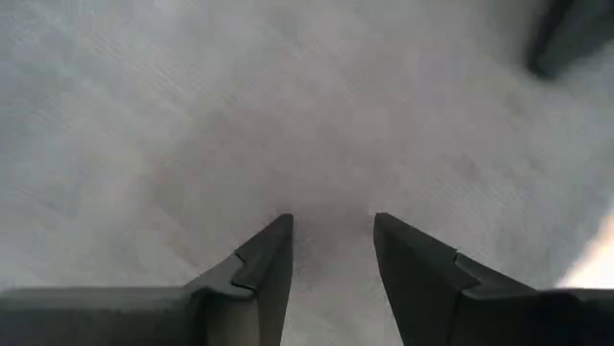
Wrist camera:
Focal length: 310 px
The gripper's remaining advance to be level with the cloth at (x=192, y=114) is 0.9 inches.
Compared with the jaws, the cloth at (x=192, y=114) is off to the left.
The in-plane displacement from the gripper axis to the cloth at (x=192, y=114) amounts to 2.2 inches left and 1.4 inches up.
